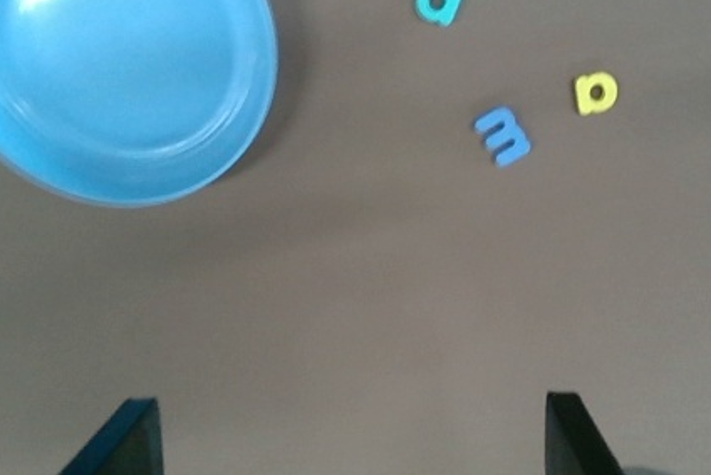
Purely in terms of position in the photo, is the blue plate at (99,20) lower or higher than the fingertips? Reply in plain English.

In the photo, the blue plate at (99,20) appears higher than the fingertips.

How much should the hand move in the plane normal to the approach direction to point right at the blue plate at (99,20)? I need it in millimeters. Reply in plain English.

To center the blue plate at (99,20) on the tool axis, the gripper moves 170 millimeters to the left and 127 millimeters up.

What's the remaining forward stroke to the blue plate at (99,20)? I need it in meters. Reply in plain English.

Depth-wise, along the approach, the blue plate at (99,20) lies in front of the fingers by 0.24 meters.

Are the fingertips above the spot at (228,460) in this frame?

Yes.

